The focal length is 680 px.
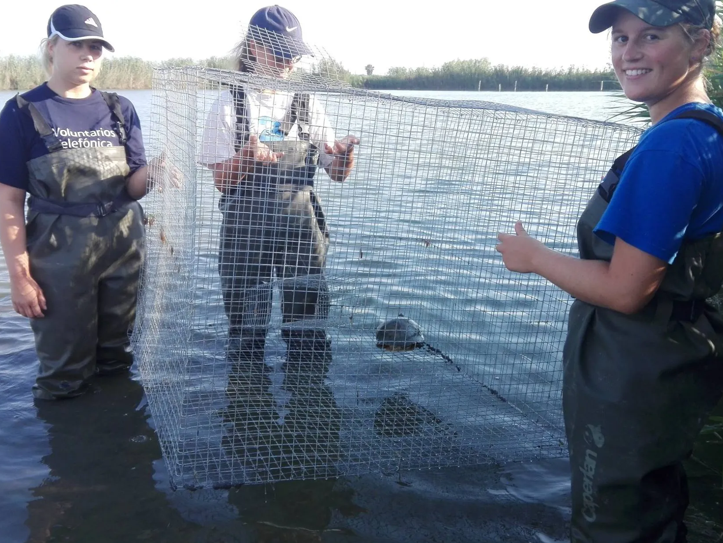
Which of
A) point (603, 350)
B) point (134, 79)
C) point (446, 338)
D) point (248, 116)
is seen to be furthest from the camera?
point (134, 79)

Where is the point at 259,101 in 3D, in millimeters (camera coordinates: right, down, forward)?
(-448, -745, 2976)

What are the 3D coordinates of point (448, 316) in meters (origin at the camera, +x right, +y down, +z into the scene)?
(0.61, 0.32, 4.70)

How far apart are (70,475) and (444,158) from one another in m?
2.41

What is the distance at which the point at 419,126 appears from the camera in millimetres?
3127

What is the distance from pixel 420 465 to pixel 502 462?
41 cm

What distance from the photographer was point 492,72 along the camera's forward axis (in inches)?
848

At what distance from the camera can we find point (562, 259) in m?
1.87

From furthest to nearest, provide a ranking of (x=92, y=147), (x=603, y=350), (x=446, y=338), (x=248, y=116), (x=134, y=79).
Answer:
1. (x=134, y=79)
2. (x=446, y=338)
3. (x=92, y=147)
4. (x=248, y=116)
5. (x=603, y=350)

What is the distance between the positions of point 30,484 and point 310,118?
2.17 meters

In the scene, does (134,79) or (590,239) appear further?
(134,79)

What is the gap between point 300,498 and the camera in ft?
10.1

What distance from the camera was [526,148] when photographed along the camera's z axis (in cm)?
327

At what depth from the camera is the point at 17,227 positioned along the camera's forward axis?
3.37 m

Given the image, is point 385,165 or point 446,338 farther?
point 446,338

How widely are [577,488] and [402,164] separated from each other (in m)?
1.89

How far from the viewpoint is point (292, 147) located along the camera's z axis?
3.16 metres

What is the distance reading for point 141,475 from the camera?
328 cm

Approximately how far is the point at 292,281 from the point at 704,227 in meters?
2.08

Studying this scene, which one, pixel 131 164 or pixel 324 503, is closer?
pixel 324 503

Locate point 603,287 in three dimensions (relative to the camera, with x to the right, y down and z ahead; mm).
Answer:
(633, 41, 1751)

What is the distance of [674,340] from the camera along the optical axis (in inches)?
72.4

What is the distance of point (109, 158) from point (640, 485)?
292 cm
